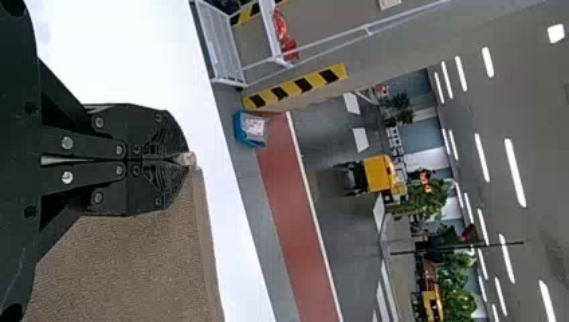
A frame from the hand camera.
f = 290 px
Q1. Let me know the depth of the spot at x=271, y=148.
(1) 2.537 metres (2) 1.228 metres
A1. 1

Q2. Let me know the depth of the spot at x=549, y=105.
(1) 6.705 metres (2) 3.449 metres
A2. 2

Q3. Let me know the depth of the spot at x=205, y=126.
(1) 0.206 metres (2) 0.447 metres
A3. 2

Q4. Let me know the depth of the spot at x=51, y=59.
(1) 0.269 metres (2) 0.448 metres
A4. 1

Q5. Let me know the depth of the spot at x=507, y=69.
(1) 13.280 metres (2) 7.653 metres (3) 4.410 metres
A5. 3

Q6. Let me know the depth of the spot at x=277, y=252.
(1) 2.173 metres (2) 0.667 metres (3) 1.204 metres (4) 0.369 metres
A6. 1

